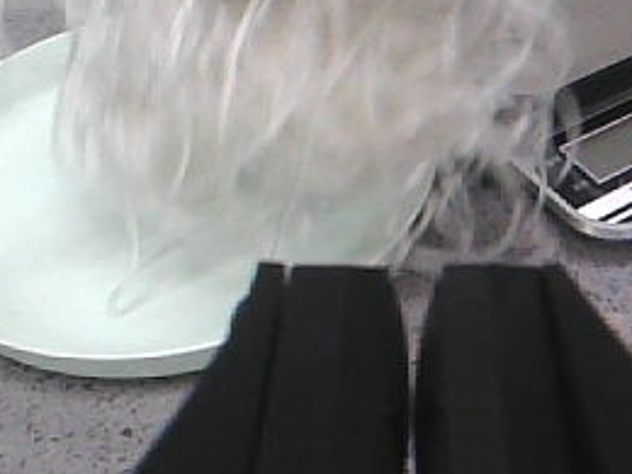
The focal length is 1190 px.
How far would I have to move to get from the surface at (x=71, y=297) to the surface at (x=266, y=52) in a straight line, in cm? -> Approx. 11.8 centimetres.
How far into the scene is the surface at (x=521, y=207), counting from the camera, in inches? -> Approx. 15.9 inches.
